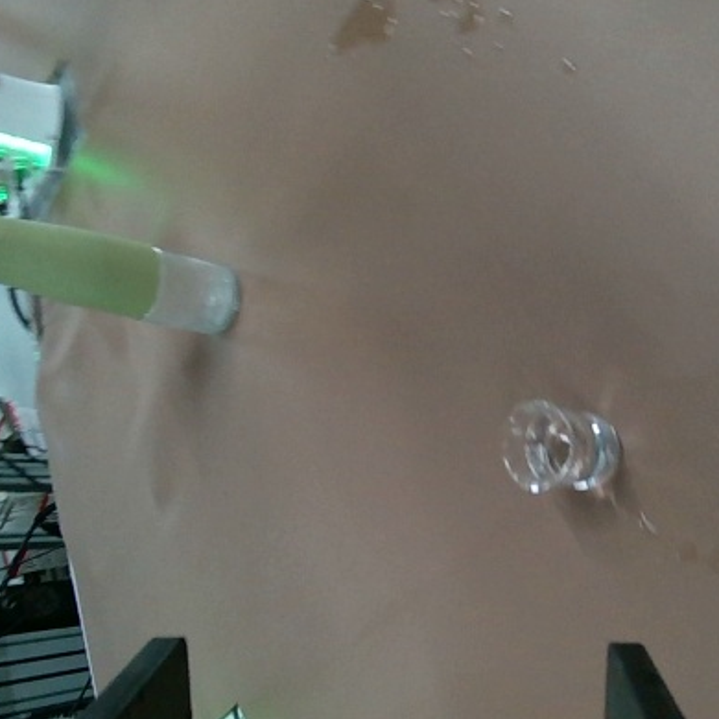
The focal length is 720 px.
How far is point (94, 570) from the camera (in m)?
0.848
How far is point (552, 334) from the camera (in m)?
0.469
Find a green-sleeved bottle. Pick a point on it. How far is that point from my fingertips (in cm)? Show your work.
Where the fingertips would meet: pixel (404, 657), depth: about 16.4 cm
Green-sleeved bottle: pixel (85, 270), depth: about 60.9 cm
Forward = object depth - fingertip depth = 60.9 - 16.4 = 44.5 cm
Right of the fingertips: about -30.3 cm
Down from the fingertips: about -16.9 cm
Straight-line distance = sqrt(forward^2 + right^2 + down^2) = sqrt(44.5^2 + (-30.3)^2 + (-16.9)^2) = 56.4 cm
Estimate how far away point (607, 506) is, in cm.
43.1
